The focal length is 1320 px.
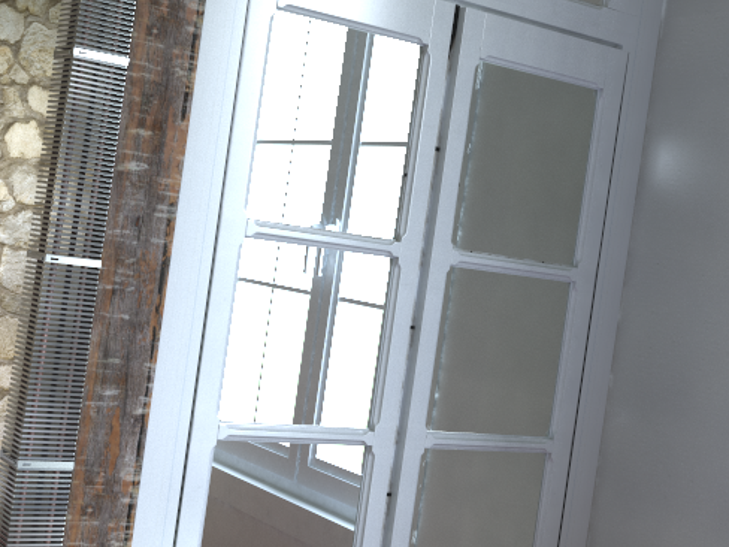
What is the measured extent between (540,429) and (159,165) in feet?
4.05

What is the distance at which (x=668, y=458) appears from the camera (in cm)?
322

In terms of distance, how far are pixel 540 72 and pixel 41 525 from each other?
1.56 metres

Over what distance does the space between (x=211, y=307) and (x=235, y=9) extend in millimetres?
613

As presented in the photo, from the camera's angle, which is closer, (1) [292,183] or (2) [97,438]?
(2) [97,438]

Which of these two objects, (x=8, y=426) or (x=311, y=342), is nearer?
(x=8, y=426)

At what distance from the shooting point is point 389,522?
307 cm

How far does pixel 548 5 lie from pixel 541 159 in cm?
37

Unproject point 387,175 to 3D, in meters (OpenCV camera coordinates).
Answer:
(0.05, -0.22, 2.97)

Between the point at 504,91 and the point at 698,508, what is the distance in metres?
1.08

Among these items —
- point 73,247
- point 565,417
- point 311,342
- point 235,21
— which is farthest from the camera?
point 565,417

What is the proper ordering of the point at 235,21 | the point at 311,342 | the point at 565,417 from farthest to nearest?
the point at 565,417
the point at 311,342
the point at 235,21

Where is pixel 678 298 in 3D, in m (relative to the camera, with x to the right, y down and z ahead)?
(0.77, 0.06, 3.24)

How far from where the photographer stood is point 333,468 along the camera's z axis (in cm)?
296

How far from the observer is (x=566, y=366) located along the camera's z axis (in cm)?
331

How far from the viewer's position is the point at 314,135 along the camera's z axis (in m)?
2.85

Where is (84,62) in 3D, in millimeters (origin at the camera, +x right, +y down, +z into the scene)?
(-537, -405, 2523)

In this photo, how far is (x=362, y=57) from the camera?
2.90 meters

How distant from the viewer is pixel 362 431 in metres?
2.99

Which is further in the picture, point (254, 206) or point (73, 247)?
point (254, 206)

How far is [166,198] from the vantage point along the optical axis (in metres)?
2.65

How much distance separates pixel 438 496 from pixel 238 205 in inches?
35.0

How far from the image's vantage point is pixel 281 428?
287 cm
